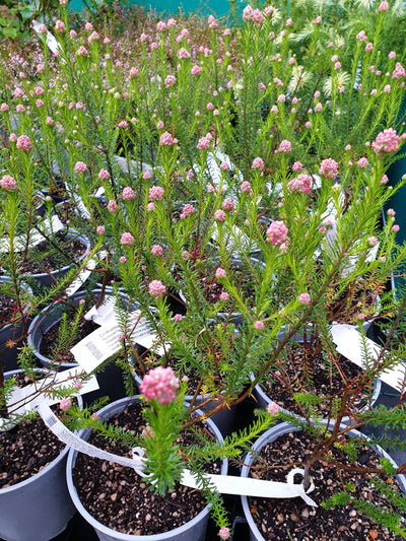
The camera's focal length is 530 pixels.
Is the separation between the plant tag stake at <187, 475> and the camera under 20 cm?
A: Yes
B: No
B
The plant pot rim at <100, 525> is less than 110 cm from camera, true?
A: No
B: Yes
B
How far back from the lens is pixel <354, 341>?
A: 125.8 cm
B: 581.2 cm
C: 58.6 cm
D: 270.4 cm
C
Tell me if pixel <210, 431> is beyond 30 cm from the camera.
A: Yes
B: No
A
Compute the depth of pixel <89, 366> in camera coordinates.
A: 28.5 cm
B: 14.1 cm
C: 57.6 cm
C
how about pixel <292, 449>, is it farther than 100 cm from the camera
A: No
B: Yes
A
